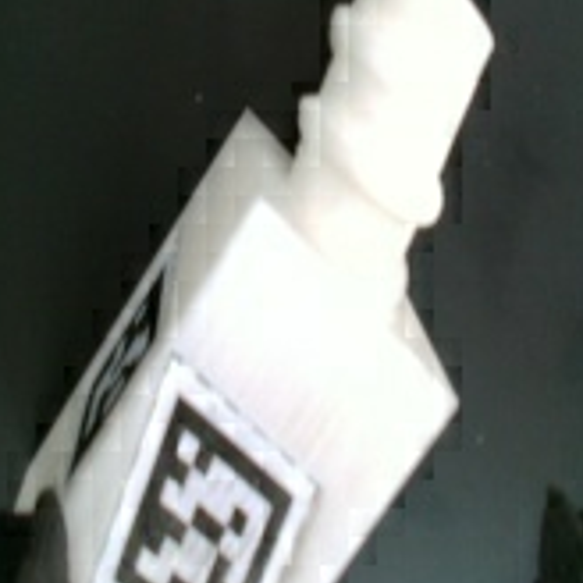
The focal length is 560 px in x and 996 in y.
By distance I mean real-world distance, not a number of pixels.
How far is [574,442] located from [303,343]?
0.084 meters

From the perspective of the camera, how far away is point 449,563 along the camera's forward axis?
0.136 m

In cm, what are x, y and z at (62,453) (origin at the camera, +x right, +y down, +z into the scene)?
(-4.0, 1.6, 9.8)

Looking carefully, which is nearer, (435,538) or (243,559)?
(243,559)

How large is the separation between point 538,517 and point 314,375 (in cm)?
8.1

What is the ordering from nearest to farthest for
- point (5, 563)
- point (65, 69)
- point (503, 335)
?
point (5, 563), point (65, 69), point (503, 335)

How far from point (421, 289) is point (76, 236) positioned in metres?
0.071

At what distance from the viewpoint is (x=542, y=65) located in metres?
0.113

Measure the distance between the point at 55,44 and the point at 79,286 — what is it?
0.027 meters

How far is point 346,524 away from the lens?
87mm

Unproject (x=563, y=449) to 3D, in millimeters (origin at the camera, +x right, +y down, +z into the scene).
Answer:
(62, 20, 133)

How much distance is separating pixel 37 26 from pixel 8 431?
0.048 meters

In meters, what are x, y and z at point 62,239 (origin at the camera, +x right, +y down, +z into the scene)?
(-0.045, -0.006, 0.109)

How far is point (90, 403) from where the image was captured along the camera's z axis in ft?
0.322

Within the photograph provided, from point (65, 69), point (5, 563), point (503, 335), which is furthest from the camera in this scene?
point (503, 335)

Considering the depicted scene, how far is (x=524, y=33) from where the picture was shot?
112mm

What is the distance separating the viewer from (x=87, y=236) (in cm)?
11.0

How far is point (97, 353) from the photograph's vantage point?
0.115 meters

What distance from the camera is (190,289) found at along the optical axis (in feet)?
0.262

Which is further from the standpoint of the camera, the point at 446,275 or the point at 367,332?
the point at 446,275

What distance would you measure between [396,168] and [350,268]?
0.037 ft

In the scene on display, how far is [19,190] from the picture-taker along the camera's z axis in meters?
0.106

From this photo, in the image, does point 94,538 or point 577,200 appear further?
point 577,200
